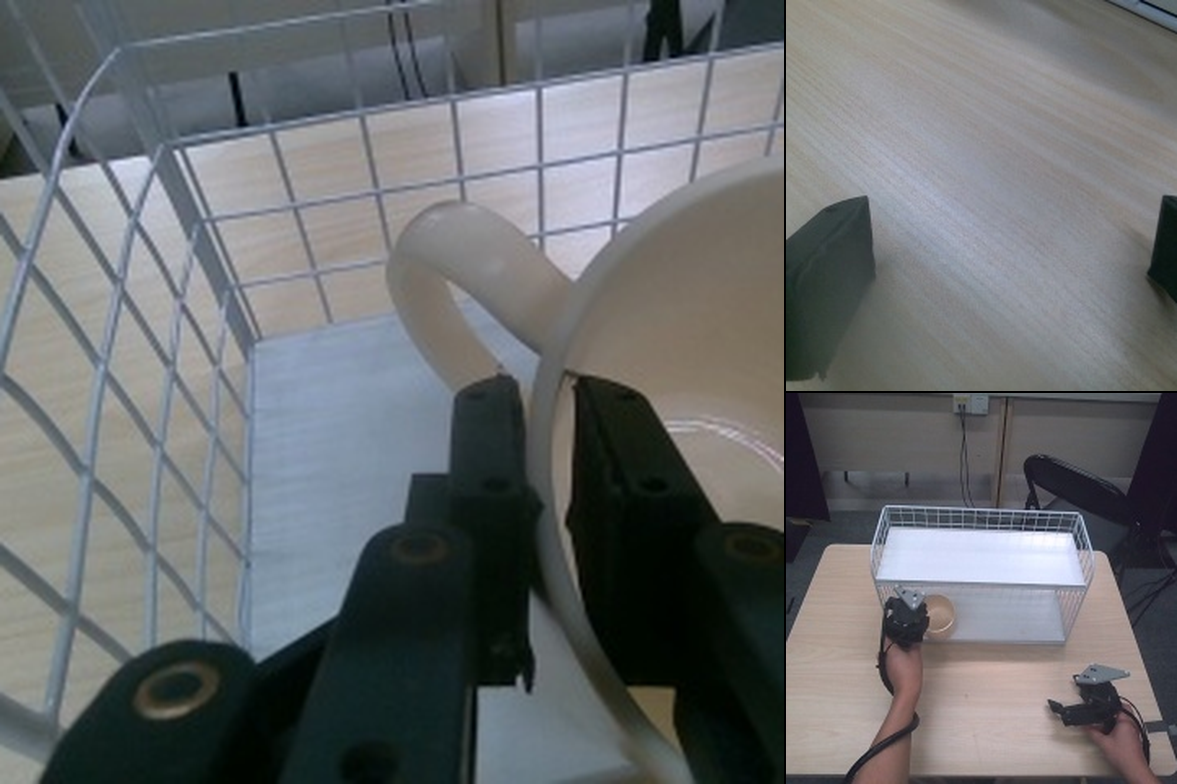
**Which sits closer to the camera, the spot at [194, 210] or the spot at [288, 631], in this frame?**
spot at [288, 631]

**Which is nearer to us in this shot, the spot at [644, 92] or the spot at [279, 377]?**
spot at [279, 377]

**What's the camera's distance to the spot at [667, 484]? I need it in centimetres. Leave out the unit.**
7.6

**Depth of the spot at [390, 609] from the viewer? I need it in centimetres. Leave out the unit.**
6.4

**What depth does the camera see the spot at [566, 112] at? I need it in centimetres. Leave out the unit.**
33.8

